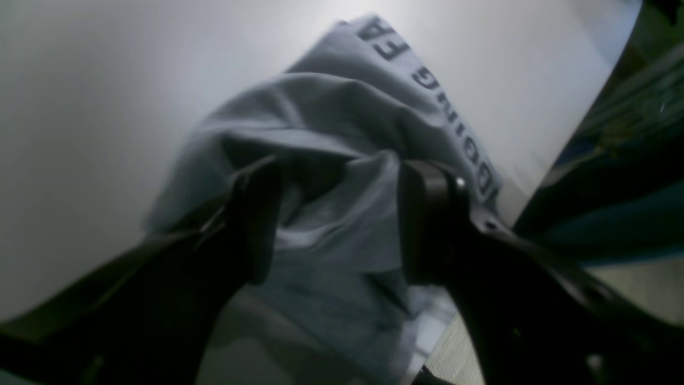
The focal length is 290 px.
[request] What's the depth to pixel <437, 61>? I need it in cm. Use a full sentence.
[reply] The distance between the lens and pixel <437, 61> is 29.6 cm.
